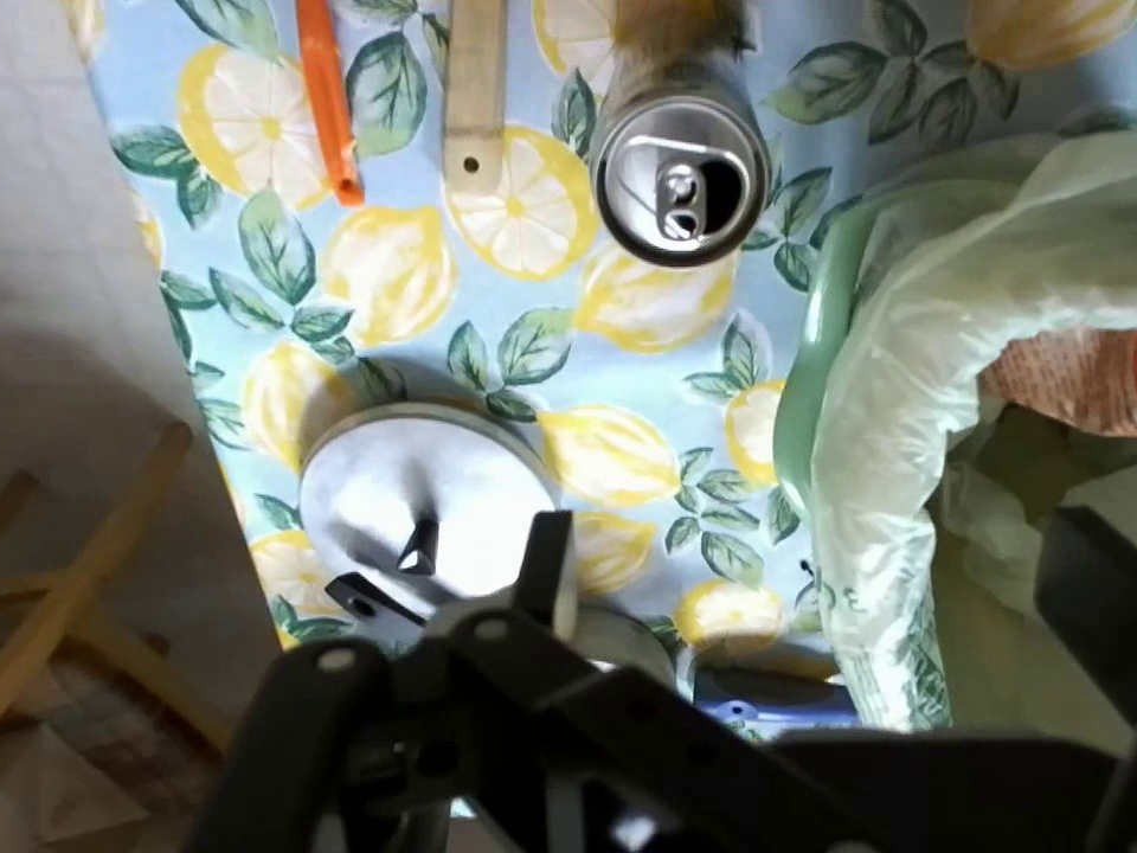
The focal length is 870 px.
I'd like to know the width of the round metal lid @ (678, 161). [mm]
52mm

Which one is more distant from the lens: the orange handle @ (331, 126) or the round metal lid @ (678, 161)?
the orange handle

